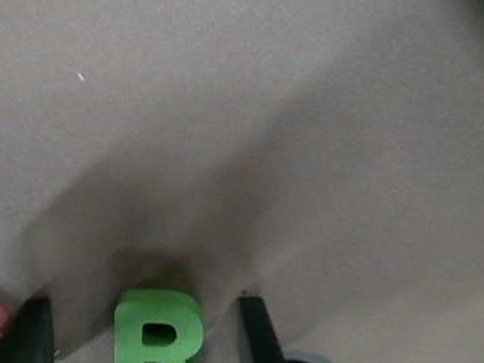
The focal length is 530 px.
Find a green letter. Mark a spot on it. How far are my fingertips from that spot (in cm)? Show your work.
Where the fingertips would meet: pixel (142, 322), depth ~ 16.4 cm
Green letter: pixel (157, 322), depth ~ 14.5 cm
Forward = object depth - fingertip depth = 14.5 - 16.4 = -1.9 cm
Right of the fingertips ~ 0.5 cm
Down from the fingertips ~ -0.7 cm
Total distance = sqrt(forward**2 + right**2 + down**2) = sqrt((-1.9)**2 + 0.5**2 + (-0.7)**2) = 2.1 cm
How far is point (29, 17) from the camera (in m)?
0.138
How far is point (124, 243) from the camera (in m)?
0.149
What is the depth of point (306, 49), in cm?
14.0
